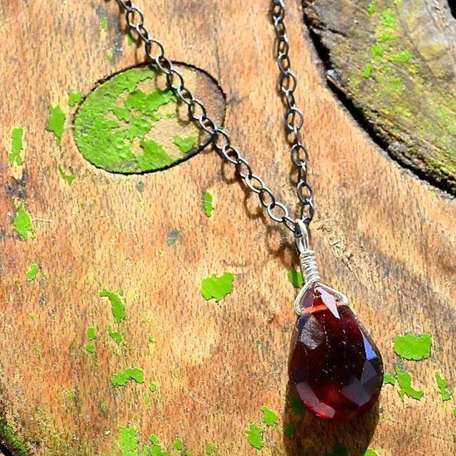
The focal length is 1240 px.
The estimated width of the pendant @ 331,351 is 1cm.
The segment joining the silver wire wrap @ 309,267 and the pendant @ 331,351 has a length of 1cm.
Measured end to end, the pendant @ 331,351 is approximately 2cm.
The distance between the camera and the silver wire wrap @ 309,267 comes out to 16cm.
